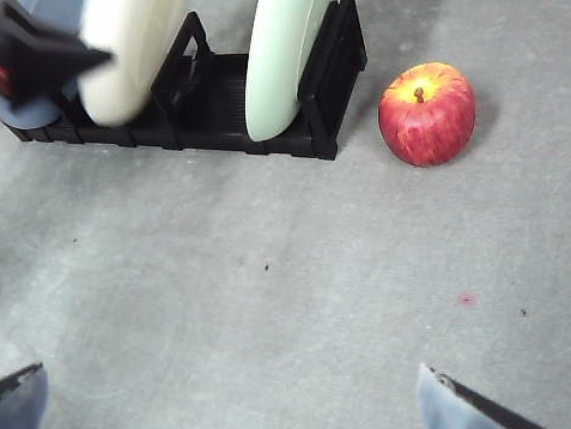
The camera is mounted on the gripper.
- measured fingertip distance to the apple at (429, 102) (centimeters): 33.5
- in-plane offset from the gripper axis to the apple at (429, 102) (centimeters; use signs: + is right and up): [13.6, 4.6]
